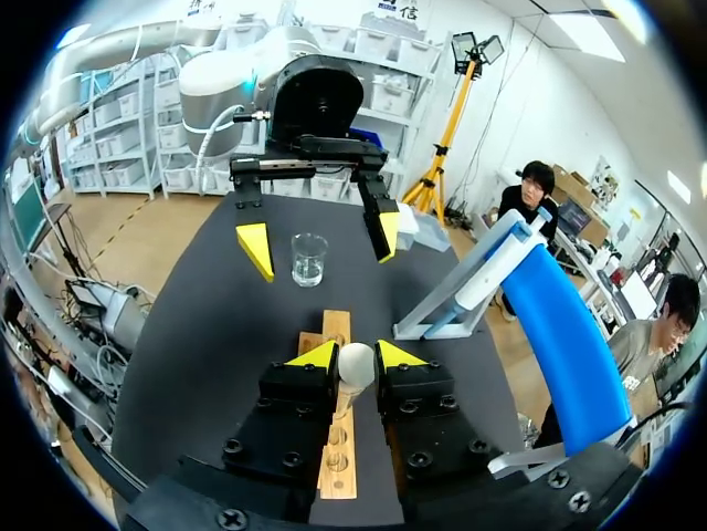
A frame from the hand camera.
Query: Which is nearer to us in this shot, the spot at x=335, y=261 or the pale stopper seen at x=354, y=363?
Result: the pale stopper seen at x=354, y=363
Query: The spot at x=179, y=142 further away than the spot at x=492, y=276? Answer yes or no.
Result: yes
Query: How far away from the viewer does the spot at x=517, y=364 sit?
Result: ~48.4 inches
